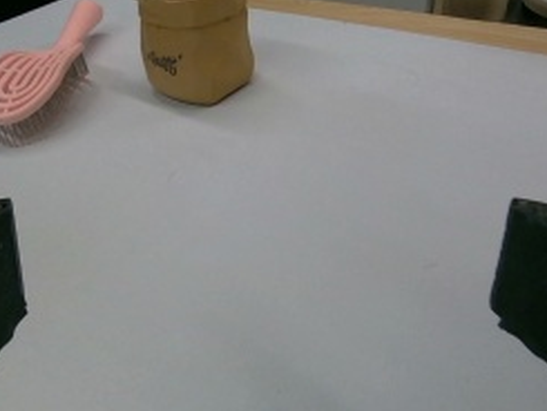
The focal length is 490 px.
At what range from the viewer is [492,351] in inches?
7.30

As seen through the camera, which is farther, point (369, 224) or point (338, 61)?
point (338, 61)

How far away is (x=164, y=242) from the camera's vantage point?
23.9cm

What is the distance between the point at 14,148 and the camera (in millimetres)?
325

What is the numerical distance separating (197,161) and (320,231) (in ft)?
0.312

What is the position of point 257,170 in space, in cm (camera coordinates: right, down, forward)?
(-1.0, -2.0, 27.9)

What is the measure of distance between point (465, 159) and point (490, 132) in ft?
0.103

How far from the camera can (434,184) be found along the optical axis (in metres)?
0.258

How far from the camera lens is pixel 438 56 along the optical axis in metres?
0.372

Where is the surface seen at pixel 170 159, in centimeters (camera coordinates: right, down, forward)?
(-6.4, -2.8, 29.6)

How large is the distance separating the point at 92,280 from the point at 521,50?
1.103 ft

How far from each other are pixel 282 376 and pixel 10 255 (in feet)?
0.406

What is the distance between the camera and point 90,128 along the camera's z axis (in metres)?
0.335

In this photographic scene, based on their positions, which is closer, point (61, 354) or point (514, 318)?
point (514, 318)

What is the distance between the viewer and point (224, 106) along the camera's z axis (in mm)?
342

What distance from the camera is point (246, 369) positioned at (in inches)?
7.26

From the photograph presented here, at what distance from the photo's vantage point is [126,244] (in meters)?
0.240

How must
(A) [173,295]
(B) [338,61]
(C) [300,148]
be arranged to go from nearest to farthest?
(A) [173,295] → (C) [300,148] → (B) [338,61]

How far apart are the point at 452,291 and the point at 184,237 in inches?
4.81

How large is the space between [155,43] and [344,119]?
0.139m

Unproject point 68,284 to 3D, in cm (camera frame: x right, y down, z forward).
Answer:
(-9.7, 3.8, 22.2)

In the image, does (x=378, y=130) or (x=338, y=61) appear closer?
(x=378, y=130)

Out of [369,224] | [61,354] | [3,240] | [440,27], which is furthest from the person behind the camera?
[440,27]
